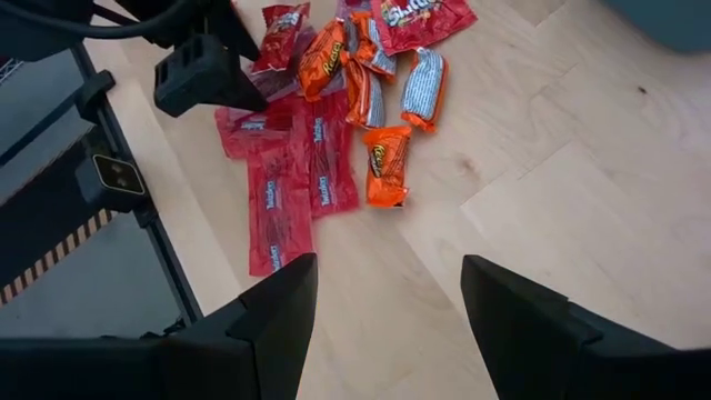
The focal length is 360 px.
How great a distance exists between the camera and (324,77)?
0.32m

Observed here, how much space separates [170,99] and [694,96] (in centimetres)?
35.4

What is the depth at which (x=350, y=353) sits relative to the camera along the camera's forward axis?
274 millimetres

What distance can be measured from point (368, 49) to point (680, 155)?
9.24 inches

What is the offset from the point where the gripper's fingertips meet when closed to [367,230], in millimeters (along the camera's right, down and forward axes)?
(-2, 5, 182)

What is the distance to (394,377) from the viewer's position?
260mm

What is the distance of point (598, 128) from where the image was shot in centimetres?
25.6

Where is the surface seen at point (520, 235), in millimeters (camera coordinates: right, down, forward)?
(117, 24, 256)

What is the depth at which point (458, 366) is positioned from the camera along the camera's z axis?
9.81 inches

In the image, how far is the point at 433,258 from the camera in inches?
10.64

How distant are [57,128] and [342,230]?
2.09 metres

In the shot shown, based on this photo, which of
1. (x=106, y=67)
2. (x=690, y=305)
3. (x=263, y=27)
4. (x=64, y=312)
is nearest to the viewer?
(x=690, y=305)

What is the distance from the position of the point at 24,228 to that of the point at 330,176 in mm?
2076

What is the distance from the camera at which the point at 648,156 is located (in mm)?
243

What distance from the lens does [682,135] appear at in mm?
240

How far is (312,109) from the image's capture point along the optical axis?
1.060 ft

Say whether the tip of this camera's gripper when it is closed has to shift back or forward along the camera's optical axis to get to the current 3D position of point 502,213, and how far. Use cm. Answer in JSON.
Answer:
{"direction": "forward", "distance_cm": 15.4}

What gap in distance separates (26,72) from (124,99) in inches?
65.66

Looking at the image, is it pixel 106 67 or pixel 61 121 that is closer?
pixel 106 67

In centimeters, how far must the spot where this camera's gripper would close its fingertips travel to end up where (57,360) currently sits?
8.5

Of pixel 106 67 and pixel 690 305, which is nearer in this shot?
pixel 690 305

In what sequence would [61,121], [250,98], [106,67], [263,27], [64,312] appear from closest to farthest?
[250,98], [263,27], [106,67], [64,312], [61,121]

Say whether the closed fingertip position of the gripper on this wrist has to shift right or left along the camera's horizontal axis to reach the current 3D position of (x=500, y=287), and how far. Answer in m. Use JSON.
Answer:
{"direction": "right", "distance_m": 0.022}

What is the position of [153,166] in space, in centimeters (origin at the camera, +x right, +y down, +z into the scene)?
(-21.4, -3.7, 37.8)

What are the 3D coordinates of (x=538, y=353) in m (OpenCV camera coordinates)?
(0.035, 0.029, 0.069)

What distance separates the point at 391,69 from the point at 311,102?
3.03 inches

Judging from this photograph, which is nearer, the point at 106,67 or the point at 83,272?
the point at 106,67
